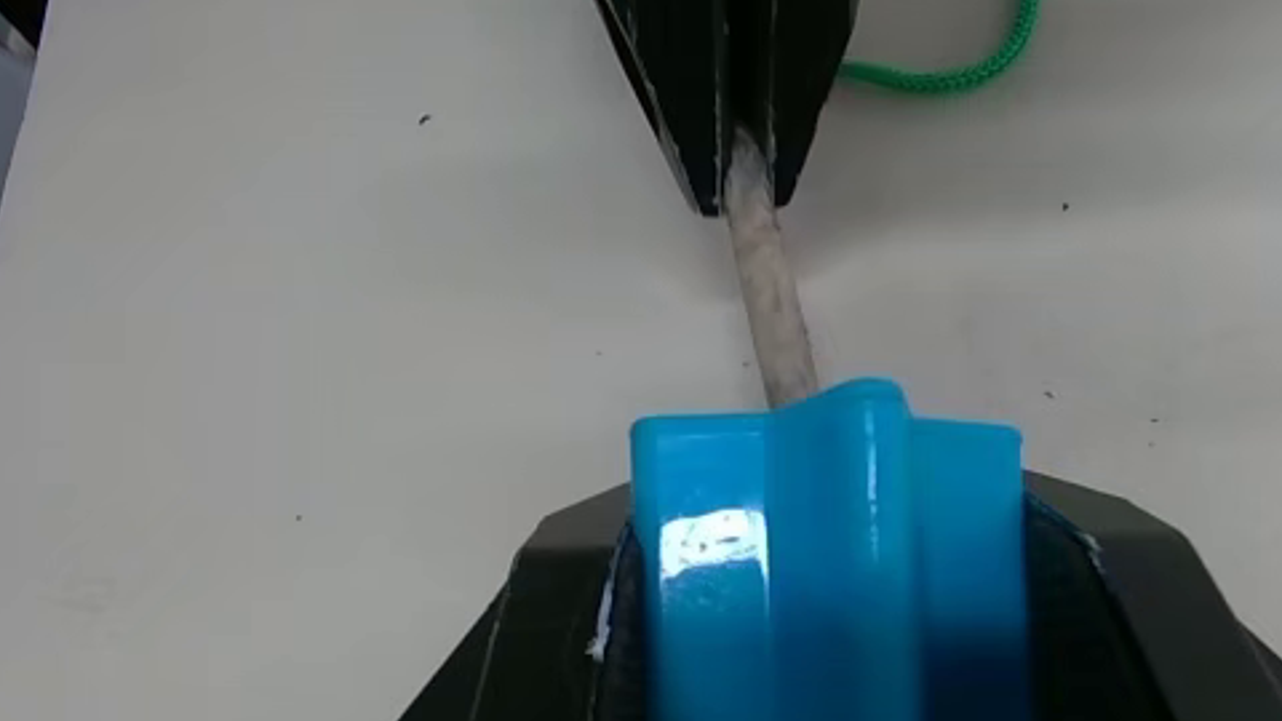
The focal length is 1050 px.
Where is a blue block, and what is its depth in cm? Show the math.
Pixel: (831, 540)
Endpoints: (648, 594), (1021, 579)
Apparent span = √((1021 − 648)² + (594 − 579)²) = 373 px
Physical span ≈ 2.9 cm
Distance from the camera = focal length × physical span / apparent span = 1050 × 2.9 / 373 = 8.2 cm
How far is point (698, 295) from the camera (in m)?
0.114
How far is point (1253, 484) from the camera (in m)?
0.104
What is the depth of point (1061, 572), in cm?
7.4
